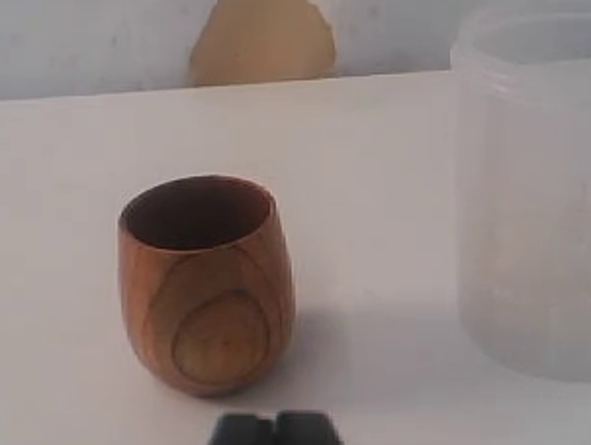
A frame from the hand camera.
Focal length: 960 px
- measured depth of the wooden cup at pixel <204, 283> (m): 0.372
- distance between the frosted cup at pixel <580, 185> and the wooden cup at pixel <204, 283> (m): 0.146
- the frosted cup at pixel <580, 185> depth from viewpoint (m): 0.364
